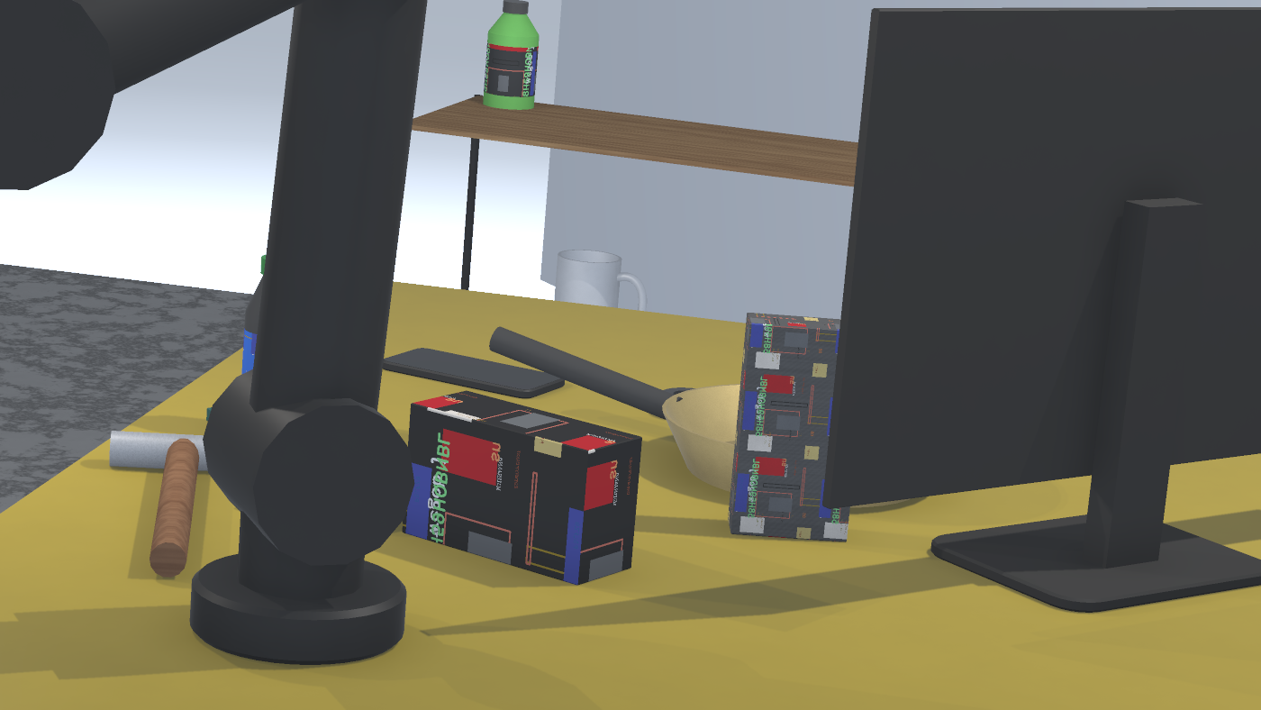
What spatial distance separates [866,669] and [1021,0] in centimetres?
399.5

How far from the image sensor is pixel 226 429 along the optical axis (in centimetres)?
196.1

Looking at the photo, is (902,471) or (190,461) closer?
(902,471)

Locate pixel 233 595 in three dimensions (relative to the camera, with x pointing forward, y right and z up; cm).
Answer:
(194.5, -25.1, -15.2)

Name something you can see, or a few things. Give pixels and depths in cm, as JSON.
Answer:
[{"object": "hammer", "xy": [174, 489], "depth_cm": 220.0}]

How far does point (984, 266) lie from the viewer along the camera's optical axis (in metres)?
2.15

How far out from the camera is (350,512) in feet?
6.32

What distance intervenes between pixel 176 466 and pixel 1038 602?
2.088 ft

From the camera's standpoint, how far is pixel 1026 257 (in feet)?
7.11

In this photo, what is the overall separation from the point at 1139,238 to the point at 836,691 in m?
0.45

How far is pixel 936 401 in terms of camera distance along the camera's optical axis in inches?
84.58

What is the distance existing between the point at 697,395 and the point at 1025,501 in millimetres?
286

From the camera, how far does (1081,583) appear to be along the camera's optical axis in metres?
2.21

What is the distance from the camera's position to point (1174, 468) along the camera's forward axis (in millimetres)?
2599

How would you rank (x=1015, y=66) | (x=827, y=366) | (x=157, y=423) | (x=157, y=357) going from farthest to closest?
(x=157, y=357), (x=157, y=423), (x=827, y=366), (x=1015, y=66)

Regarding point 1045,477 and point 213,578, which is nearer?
point 213,578

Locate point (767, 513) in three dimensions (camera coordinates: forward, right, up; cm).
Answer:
(229.3, 10.3, -11.8)

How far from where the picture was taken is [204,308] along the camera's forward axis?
7022 millimetres
